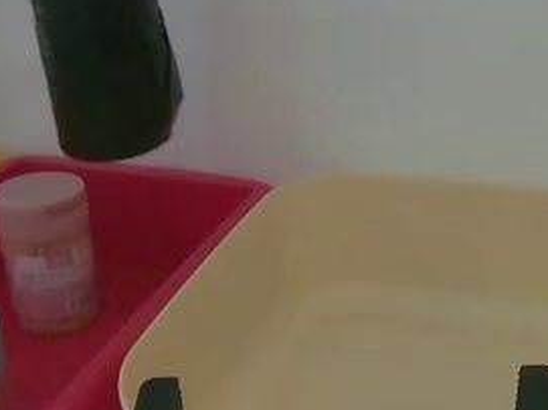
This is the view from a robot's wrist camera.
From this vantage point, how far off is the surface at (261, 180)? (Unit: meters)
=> 0.492 m or so.
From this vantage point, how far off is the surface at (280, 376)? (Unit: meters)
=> 0.418 m or so.
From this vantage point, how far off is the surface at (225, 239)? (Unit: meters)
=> 0.393 m or so.
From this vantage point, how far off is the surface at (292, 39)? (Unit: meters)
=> 0.450 m or so.
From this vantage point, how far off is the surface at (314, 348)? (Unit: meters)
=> 0.439 m or so.
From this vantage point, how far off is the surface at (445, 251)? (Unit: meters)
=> 0.458 m or so.
